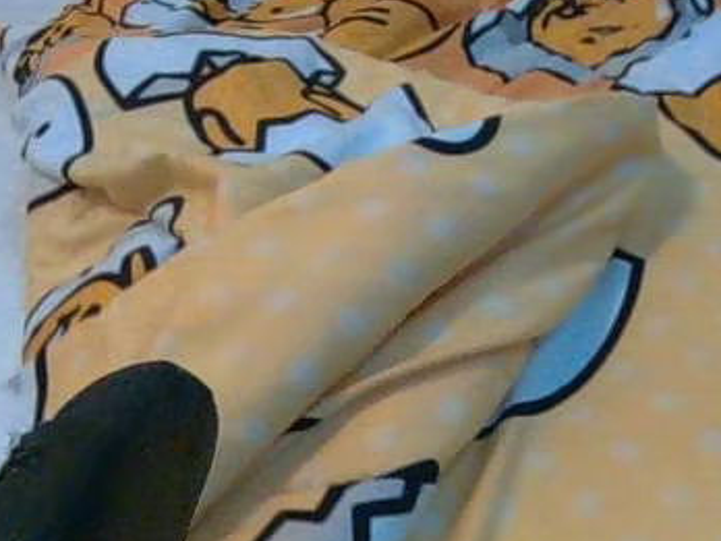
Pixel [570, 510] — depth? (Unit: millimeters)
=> 279 mm
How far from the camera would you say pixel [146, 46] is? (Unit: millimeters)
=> 523 mm
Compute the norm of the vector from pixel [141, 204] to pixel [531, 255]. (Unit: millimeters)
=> 200 mm
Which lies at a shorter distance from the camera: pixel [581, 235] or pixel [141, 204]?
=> pixel [581, 235]
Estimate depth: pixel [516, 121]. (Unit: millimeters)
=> 348 mm
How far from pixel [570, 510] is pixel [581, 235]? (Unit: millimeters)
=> 126 mm
